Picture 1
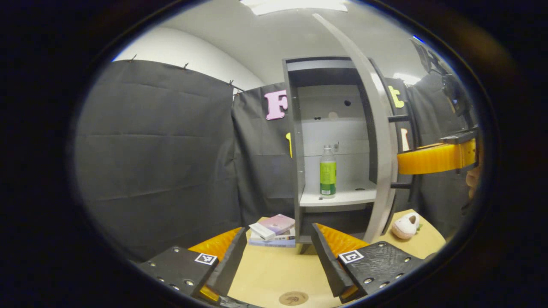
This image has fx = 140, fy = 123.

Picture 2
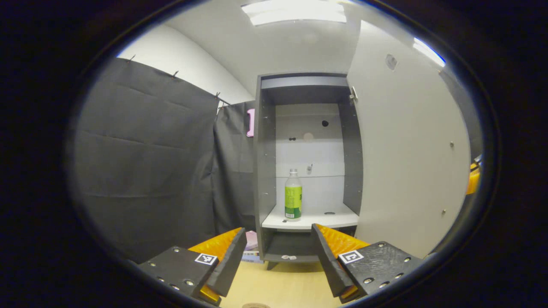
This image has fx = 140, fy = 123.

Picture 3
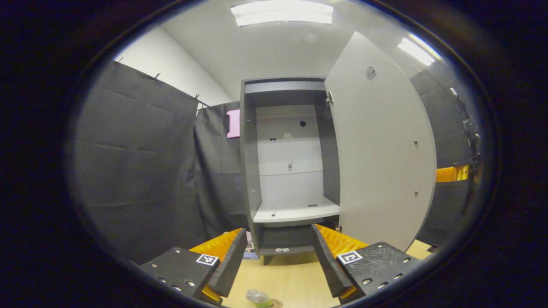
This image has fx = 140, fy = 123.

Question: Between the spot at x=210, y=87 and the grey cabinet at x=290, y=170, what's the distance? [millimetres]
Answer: 2318 mm.

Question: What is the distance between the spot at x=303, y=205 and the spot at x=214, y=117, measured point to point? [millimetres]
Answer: 1229 mm.

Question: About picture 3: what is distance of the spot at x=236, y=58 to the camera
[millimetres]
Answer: 1678 mm.

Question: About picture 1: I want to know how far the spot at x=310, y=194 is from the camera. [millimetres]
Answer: 550 mm.

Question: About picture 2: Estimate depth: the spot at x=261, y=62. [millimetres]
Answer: 1869 mm.

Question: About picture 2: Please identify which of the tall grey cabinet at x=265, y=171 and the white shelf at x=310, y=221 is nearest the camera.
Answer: The white shelf.

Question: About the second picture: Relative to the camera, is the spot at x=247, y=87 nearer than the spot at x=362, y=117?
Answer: No.

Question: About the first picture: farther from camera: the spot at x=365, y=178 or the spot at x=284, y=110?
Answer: The spot at x=284, y=110.

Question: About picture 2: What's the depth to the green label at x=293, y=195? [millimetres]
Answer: 475 mm.

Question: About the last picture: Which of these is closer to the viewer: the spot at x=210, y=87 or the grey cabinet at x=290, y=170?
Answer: The grey cabinet at x=290, y=170.

